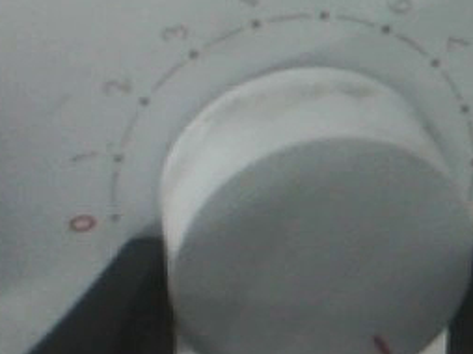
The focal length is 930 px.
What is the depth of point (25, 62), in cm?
10.8
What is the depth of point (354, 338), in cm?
11.2
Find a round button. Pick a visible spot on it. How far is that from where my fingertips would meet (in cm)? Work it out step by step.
Where the fingertips would meet: pixel (302, 305), depth ≈ 12.0 cm
Round button: pixel (319, 231), depth ≈ 10.6 cm
Forward = object depth − fingertip depth = 10.6 − 12.0 = -1.4 cm
Right of the fingertips ≈ 0.2 cm
Down from the fingertips ≈ -1.2 cm
Total distance = √(forward² + right² + down²) = √((-1.4)² + 0.2² + (-1.2)²) = 1.9 cm
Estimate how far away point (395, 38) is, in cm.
11.5
